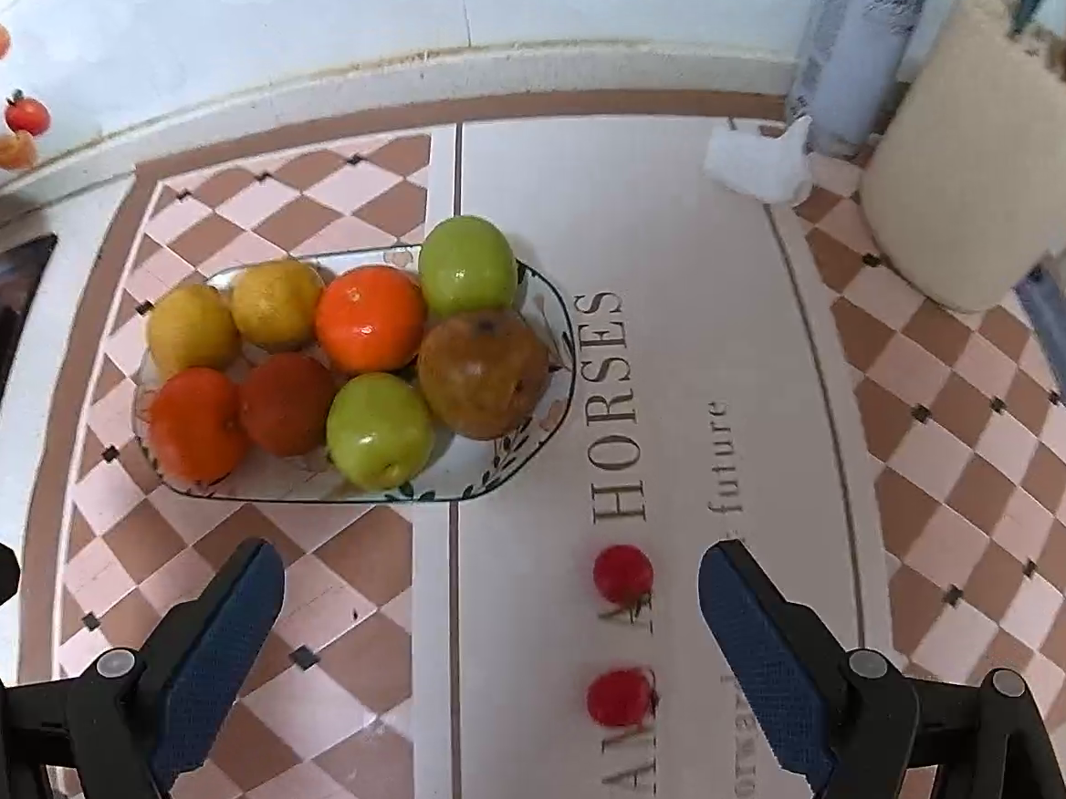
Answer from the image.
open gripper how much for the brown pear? Roughly 6.1 centimetres
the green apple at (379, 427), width Roughly 5.2 centimetres
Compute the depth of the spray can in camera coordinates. Roughly 25.5 centimetres
